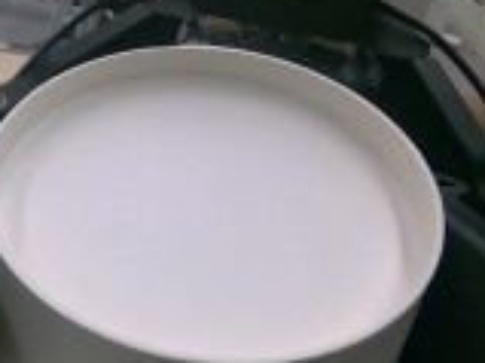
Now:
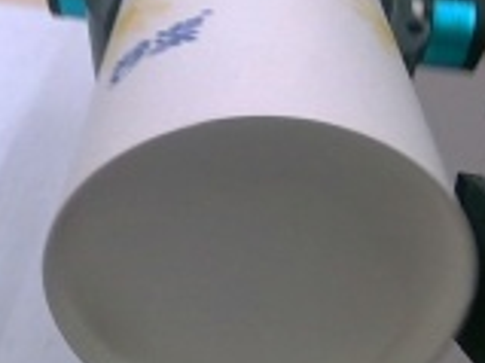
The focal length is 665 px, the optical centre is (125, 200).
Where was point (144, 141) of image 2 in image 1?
moved
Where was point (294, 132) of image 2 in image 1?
moved
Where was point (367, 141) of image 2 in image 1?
moved
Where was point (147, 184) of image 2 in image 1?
moved
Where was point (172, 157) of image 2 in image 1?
moved
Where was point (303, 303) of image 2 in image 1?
out of view
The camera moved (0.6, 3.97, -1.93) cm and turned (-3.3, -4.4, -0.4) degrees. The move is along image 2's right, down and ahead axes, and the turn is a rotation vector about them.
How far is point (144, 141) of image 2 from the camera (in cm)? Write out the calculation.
Match in image 1: it moved, so can't triangulate
Estimated depth ≈ 6.9 cm
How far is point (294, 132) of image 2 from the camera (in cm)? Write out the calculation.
Match in image 1: it moved, so can't triangulate
Estimated depth ≈ 6.8 cm
